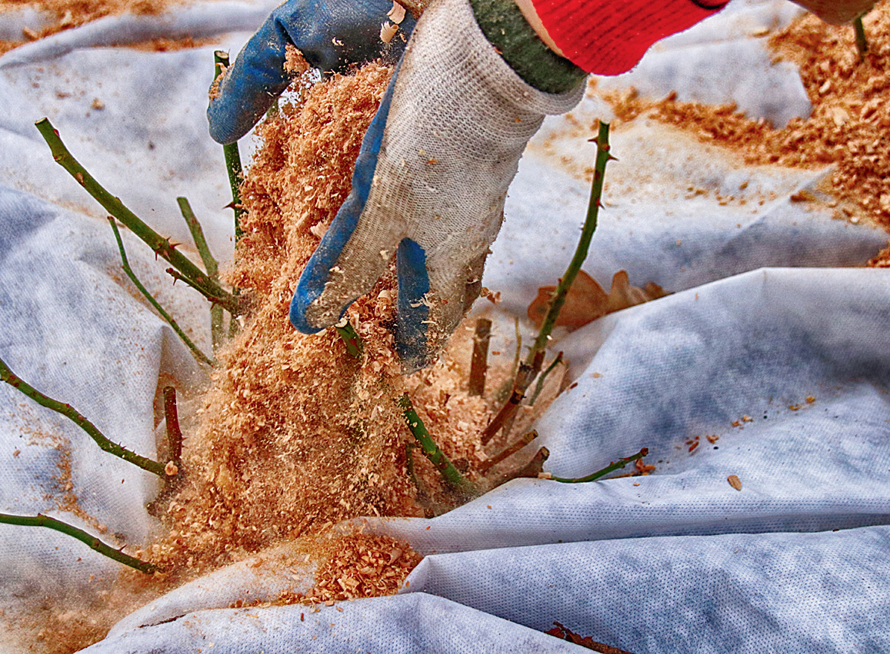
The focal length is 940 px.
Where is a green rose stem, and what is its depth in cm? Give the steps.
Pixel: (559, 294)
Opposite edges: (484, 443), (607, 124)
Size in pixels = sqrt((607 - 484)^2 + (443 - 124)^2) = 342 px
True size: about 24.4 cm
Distance = focal length * true size / size in pixels = 940 * 24.4 / 342 = 67.1 cm
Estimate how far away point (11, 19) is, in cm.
93.5
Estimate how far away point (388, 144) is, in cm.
49.5
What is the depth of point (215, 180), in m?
0.870
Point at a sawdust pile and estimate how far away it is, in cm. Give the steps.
Pixel: (300, 384)
Opposite edges: (289, 536), (335, 78)
Size in pixels = sqrt((335 - 289)^2 + (536 - 78)^2) = 460 px
True size: about 29.3 cm
Distance = focal length * true size / size in pixels = 940 * 29.3 / 460 = 59.9 cm
